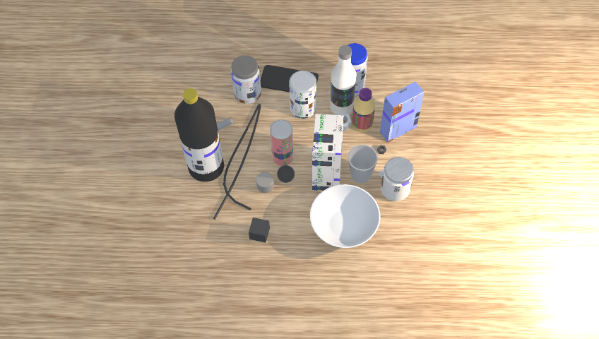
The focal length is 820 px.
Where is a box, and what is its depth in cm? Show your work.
Position in the image: (401, 111)
Edges: (381, 122), (422, 101)
Span in the image = sqrt((422 - 381)^2 + (122 - 101)^2) = 46 px
Physical span: about 11.1 cm
Distance from the camera = focal length * physical span / span in the image = 820 * 11.1 / 46 = 197.9 cm
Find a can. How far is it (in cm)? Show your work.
Position in the image: (303, 94)
Edges: (289, 94), (316, 94)
Span in the image = 316 - 289 = 27 px
Physical span: about 6.3 cm
Distance from the camera = focal length * physical span / span in the image = 820 * 6.3 / 27 = 191.3 cm
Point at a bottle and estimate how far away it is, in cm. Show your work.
Position in the image: (342, 82)
Edges: (331, 79), (355, 80)
Span in the image = sqrt((355 - 331)^2 + (80 - 79)^2) = 24 px
Physical span: about 5.7 cm
Distance from the camera = focal length * physical span / span in the image = 820 * 5.7 / 24 = 194.8 cm
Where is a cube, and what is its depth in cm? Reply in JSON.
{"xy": [259, 229], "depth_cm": 187.0}
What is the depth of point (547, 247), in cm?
188.3
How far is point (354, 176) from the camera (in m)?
1.94
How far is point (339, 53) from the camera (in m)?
1.88
